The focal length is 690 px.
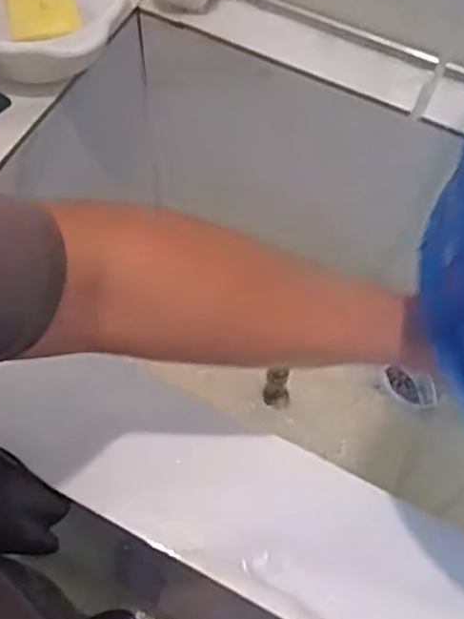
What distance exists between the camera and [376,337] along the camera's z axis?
443mm

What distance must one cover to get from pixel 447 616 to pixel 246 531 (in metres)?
0.160

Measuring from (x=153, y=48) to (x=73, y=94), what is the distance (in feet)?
0.362

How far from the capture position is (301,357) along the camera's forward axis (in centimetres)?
45.4

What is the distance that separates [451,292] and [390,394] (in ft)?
2.280

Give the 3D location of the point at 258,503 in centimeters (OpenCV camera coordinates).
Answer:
(2.1, 15.7, 55.9)

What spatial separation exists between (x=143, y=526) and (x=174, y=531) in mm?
26

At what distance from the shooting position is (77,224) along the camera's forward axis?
382 millimetres

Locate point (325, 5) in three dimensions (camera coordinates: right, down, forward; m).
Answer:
(0.109, -0.361, 0.828)

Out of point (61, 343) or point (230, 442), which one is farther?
point (230, 442)

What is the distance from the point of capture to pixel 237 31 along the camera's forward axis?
810 millimetres

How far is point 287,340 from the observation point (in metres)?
0.449

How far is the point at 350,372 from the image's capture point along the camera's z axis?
3.555 feet

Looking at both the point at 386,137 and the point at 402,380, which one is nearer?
the point at 386,137

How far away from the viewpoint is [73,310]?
398mm

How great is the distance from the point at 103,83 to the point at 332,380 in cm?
54.9

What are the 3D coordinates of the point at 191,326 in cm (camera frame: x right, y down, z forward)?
(-2.6, 1.1, 43.5)

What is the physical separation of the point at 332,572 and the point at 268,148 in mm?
489

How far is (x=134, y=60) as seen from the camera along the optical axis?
2.686 feet

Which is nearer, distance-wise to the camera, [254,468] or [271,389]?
[254,468]

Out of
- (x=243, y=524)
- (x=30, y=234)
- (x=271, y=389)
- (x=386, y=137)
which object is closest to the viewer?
(x=30, y=234)

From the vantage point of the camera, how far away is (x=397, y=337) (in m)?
0.441

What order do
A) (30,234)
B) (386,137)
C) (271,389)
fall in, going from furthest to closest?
1. (271,389)
2. (386,137)
3. (30,234)
